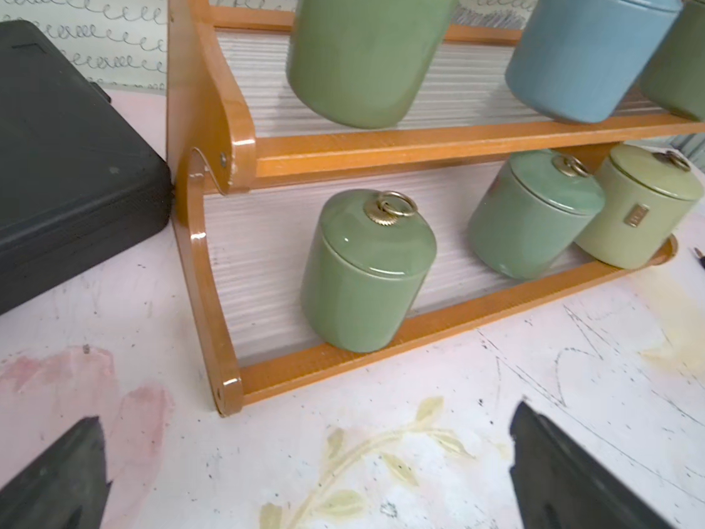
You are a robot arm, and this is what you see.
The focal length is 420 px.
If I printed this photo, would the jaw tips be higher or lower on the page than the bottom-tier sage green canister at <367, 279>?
Lower
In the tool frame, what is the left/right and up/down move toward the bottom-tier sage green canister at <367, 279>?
3.1 centimeters right, 5.6 centimeters down
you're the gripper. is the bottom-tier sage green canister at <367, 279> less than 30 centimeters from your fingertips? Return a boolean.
True
